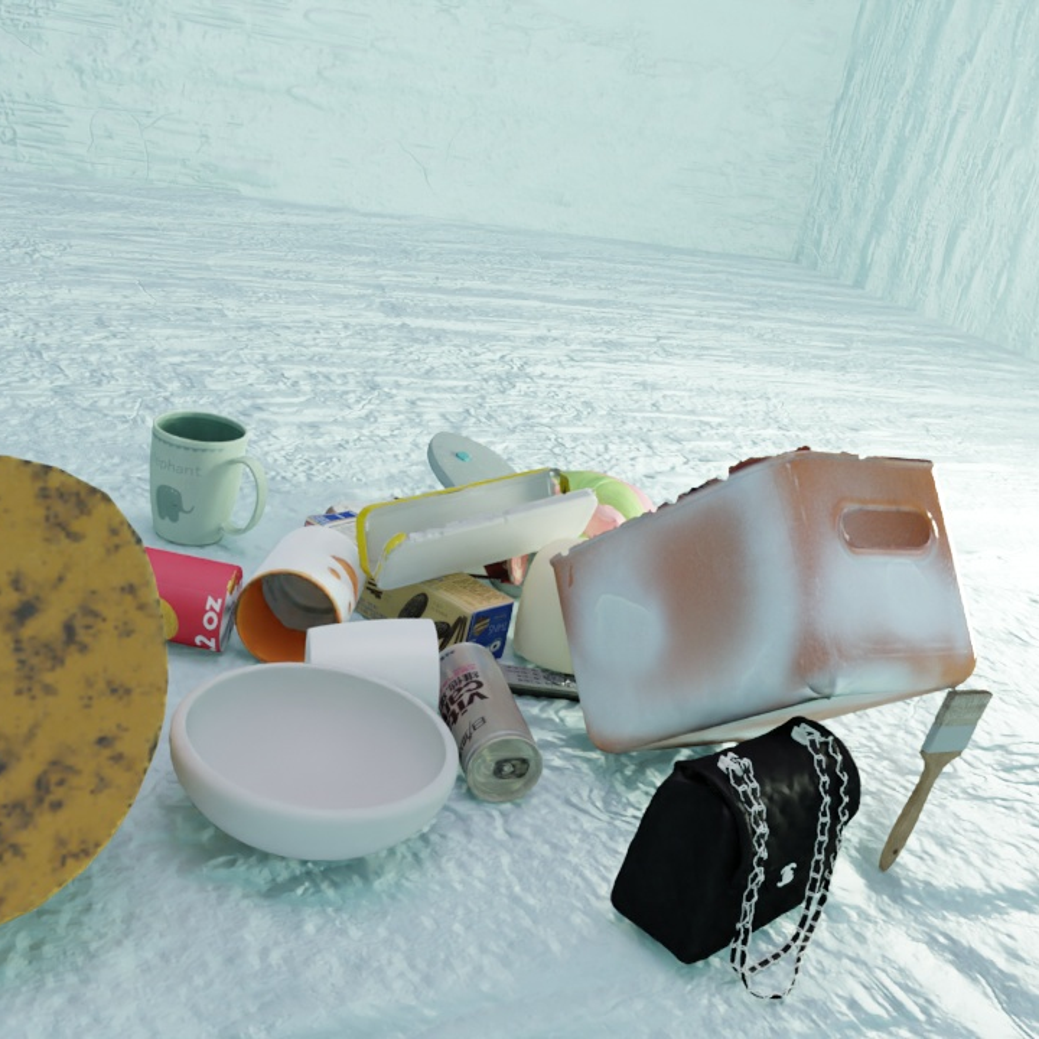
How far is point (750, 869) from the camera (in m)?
0.738
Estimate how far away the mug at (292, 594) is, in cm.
103.3
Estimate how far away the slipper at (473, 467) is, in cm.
131.4
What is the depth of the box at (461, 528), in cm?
108.5
